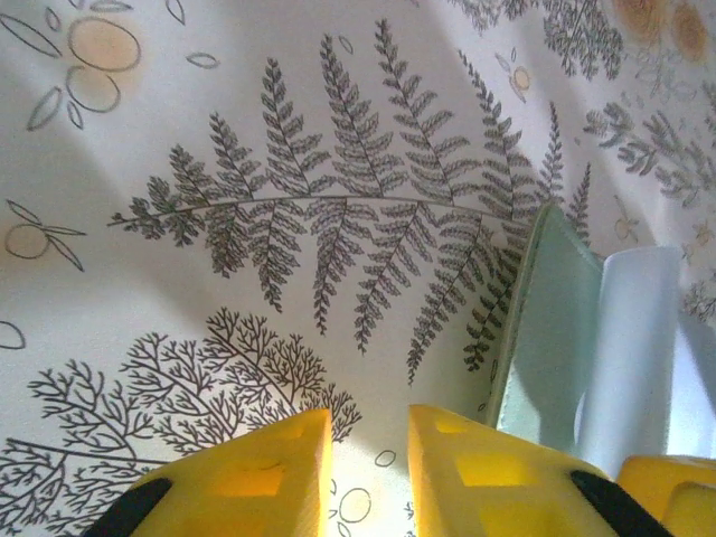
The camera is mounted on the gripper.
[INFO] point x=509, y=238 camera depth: 14 cm.
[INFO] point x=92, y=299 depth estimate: 9 cm.
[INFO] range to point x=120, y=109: 9 cm.
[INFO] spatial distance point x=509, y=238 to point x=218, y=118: 10 cm.
